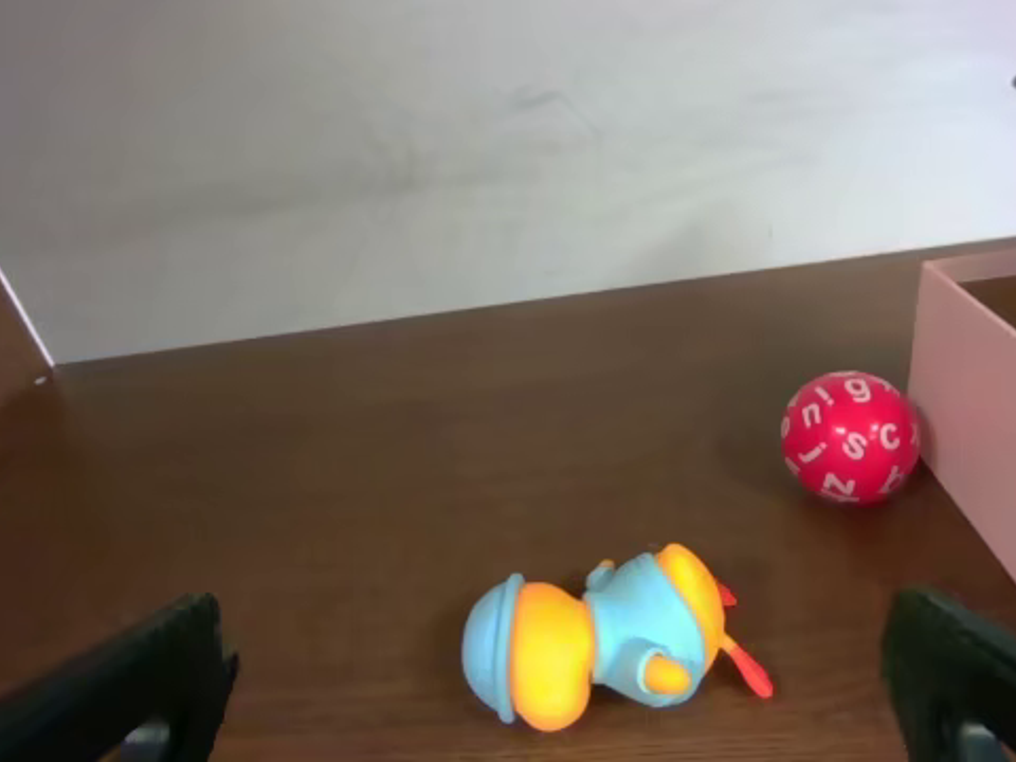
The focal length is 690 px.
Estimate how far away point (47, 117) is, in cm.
58.5
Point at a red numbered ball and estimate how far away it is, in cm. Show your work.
Location: (849, 420)
Edge pixels: (782, 438), (917, 438)
Apparent size = 917 - 782 = 135 px
Actual size: about 6.1 cm
Depth = focal length * actual size / apparent size = 690 * 6.1 / 135 = 31.2 cm
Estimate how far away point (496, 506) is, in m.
0.387
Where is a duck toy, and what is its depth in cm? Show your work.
Location: (633, 638)
Edge pixels: (462, 661), (725, 620)
Apparent size = sqrt((725 - 462)^2 + (661 - 620)^2) = 266 px
Actual size: about 10.2 cm
Depth = focal length * actual size / apparent size = 690 * 10.2 / 266 = 26.5 cm
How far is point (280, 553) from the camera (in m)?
0.381
